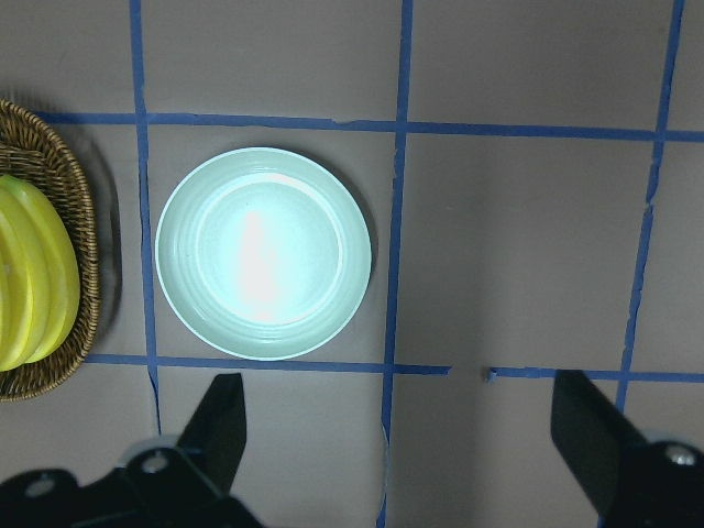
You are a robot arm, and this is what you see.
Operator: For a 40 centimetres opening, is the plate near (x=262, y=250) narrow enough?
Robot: Yep
